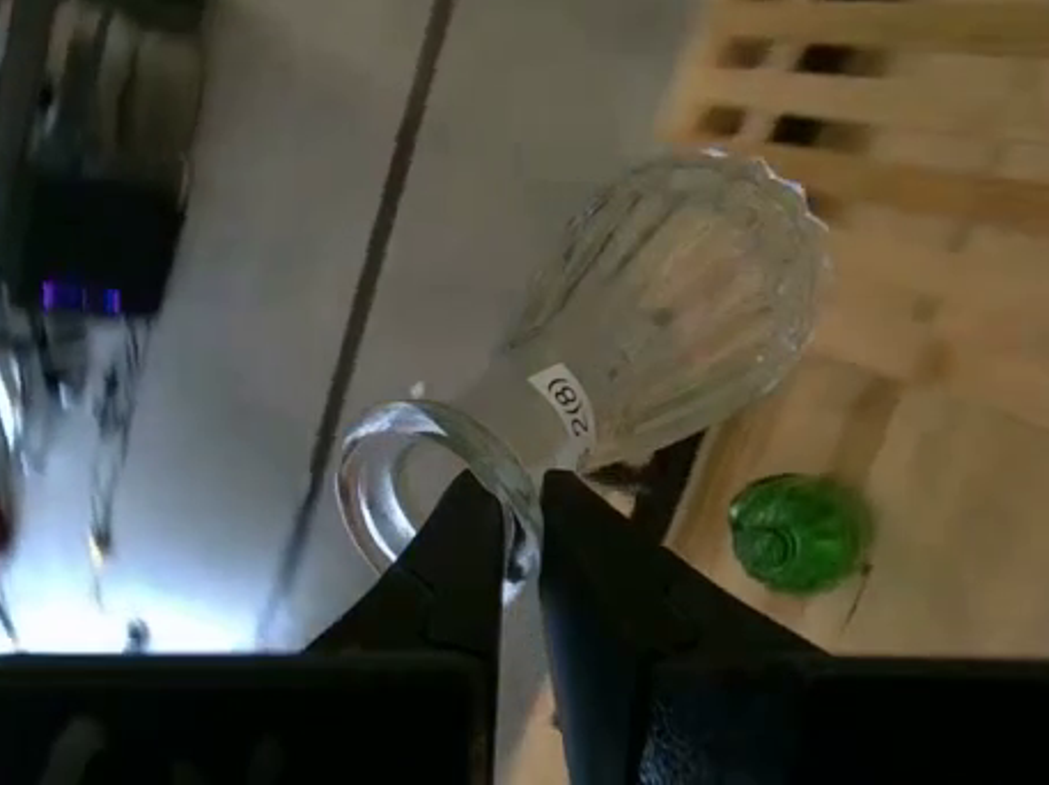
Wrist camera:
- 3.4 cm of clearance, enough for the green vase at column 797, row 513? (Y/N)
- N
